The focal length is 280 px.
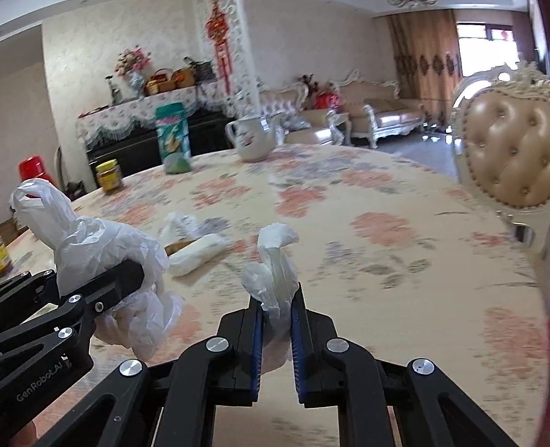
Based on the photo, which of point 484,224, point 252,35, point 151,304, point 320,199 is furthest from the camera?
point 252,35

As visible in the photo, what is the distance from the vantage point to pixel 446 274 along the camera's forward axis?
0.905ft

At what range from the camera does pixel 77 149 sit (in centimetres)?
218.2

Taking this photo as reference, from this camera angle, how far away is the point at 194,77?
2534 mm

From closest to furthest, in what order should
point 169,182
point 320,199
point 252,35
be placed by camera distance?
point 320,199 < point 169,182 < point 252,35

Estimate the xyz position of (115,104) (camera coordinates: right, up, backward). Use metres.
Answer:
(-1.604, 1.204, -2.269)

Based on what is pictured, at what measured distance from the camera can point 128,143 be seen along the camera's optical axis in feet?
7.42

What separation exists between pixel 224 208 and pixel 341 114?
348.4 centimetres

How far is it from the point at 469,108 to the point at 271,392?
1035 millimetres

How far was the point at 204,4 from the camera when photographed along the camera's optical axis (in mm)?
2276

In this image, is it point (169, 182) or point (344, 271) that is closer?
point (344, 271)

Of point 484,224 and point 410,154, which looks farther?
point 410,154

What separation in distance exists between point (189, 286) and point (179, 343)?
9.8 centimetres

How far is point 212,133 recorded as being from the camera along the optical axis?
278.6 cm

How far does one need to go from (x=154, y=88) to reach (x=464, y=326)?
2.92 metres

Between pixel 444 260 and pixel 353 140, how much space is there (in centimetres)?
389.5

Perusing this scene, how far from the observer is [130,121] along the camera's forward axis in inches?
88.12

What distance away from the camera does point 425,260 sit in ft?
1.01

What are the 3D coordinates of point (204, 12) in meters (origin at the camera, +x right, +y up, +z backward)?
(-0.786, 2.356, -2.347)

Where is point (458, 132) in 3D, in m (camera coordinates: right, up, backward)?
(0.662, 0.329, -0.797)

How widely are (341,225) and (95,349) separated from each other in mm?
384

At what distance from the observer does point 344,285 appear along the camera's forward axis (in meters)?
0.30
